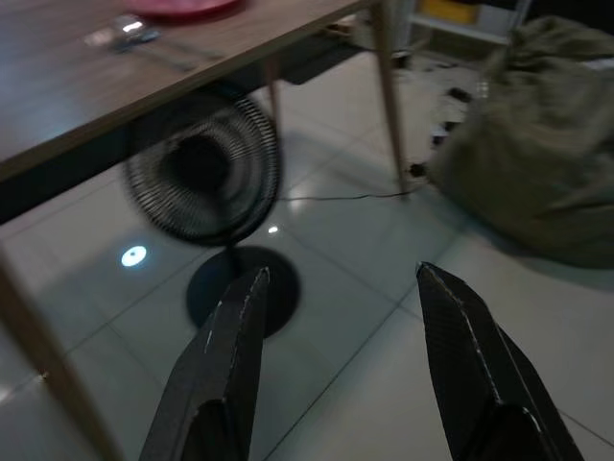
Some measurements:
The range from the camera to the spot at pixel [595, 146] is 91 centimetres.
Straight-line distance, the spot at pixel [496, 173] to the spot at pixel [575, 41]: 38 centimetres.
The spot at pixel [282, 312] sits 102 centimetres from the camera.
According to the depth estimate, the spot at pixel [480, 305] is 8 centimetres from the camera.
